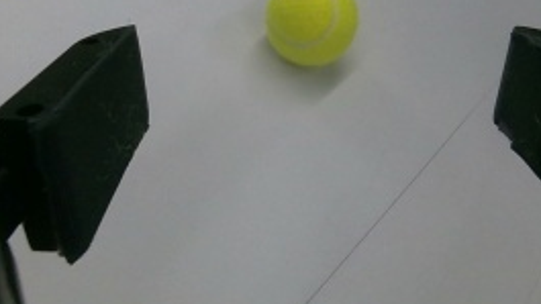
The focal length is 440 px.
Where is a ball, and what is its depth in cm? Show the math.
Location: (313, 19)
Opposite edges: (266, 19), (358, 19)
Size in pixels = 358 − 266 = 92 px
True size ≈ 6.2 cm
Depth = focal length × true size ÷ size in pixels = 440 × 6.2 ÷ 92 = 29.7 cm
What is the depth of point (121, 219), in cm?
23.4
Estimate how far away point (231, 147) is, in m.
0.275
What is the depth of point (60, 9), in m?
0.317
